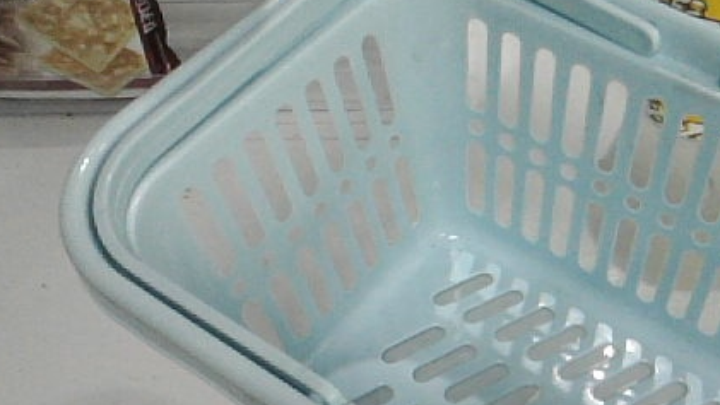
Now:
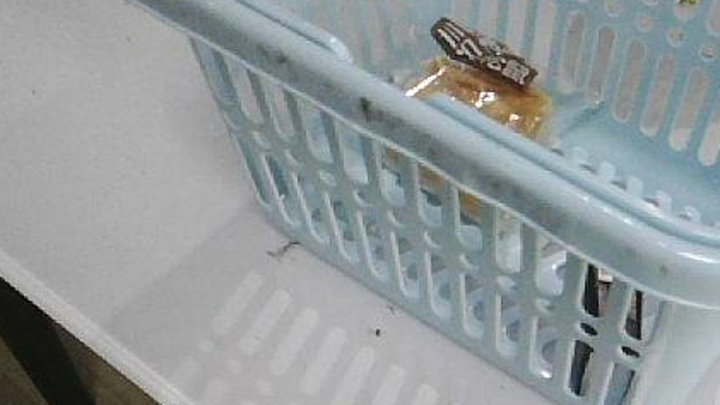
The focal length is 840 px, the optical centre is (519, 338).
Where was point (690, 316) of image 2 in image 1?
out of view
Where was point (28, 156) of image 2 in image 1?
[37, 361]
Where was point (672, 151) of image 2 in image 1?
[702, 335]
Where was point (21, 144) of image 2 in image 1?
[30, 347]
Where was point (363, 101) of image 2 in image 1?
out of view
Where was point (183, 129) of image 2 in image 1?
hidden
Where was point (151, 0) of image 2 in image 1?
[134, 327]
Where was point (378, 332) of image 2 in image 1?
out of view
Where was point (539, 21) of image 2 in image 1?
[556, 204]
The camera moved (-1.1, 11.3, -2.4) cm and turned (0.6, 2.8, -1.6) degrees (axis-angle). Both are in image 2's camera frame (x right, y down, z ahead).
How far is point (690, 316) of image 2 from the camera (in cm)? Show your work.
In image 1: out of view, so can't triangulate
Depth by eye ≈ 29.2 cm
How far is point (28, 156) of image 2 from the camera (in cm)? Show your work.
In image 1: (37, 361)
Lens distortion: small
Without the rotation = (37, 361) rotated by (-0.6, -2.8, 1.6) degrees = (-20, 356)
Shift in y = 356 − 156 = 200 px
Pixels from centre = 356 − 338 = 18 px
Depth = (focal length × move down − pixels from centre × move ahead) / shift = (840 × 11.3 − 18 × (-2.4)) / 200 = (9492 − (-43.2)) / 200 = 9535.2 / 200 = 47.7 cm
